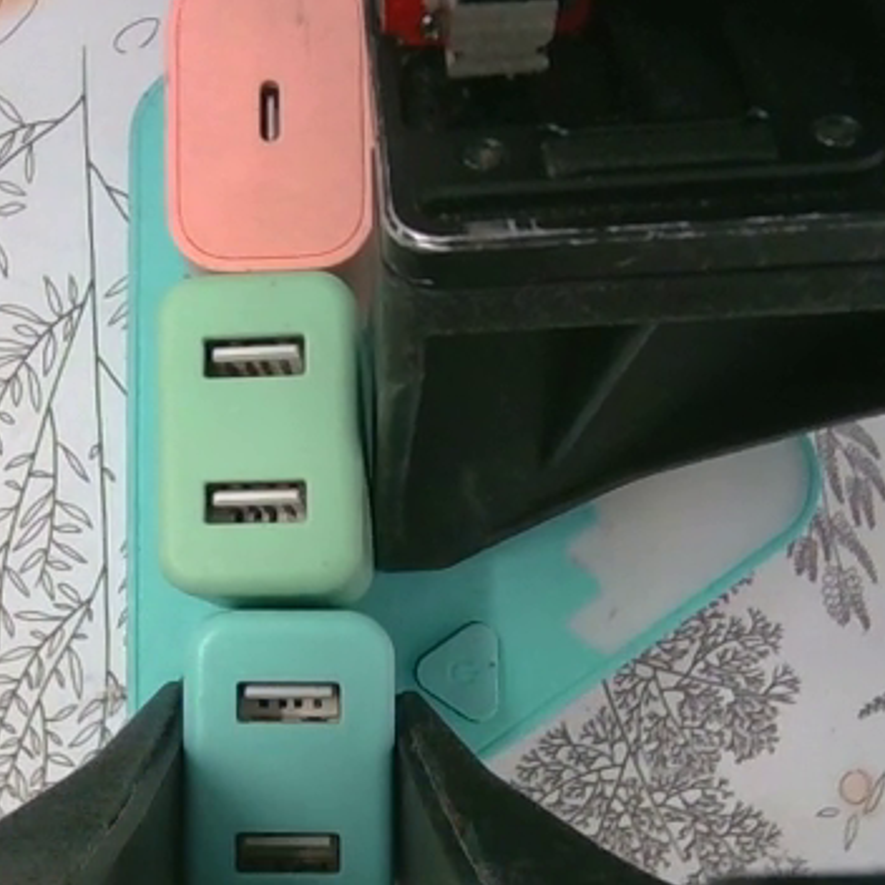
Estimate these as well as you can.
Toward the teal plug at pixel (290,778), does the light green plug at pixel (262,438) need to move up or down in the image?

down

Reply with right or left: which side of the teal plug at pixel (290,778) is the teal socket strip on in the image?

right

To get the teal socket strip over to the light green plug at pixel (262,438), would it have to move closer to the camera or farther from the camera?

closer

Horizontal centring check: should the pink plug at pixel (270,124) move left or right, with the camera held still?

right

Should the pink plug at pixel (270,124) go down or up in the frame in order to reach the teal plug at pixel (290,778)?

down

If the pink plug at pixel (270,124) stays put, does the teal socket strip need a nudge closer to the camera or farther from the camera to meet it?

closer

